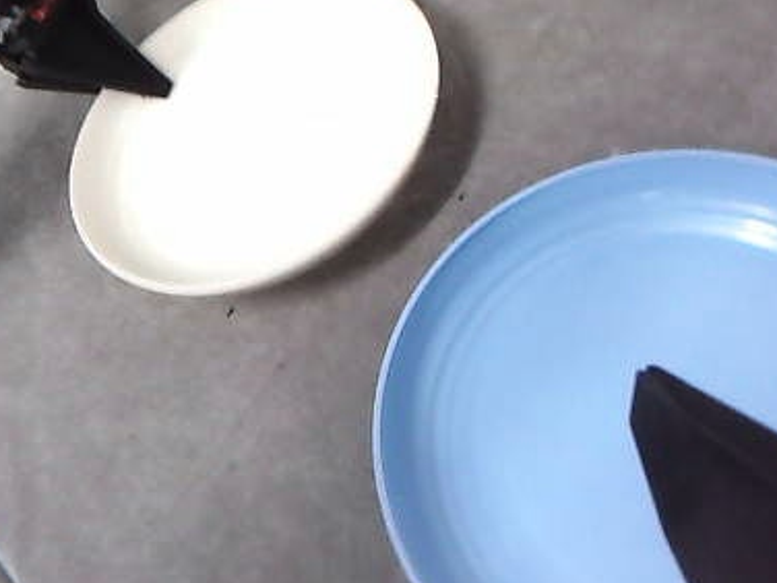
Input: Distance between end-effector fingertips and the blue plate at [753, 275], in cm? A rough figure will do.
Output: 26 cm
Input: Distance between end-effector fingertips and the white plate at [220, 187], in cm? A rough figure will do.
Output: 35 cm
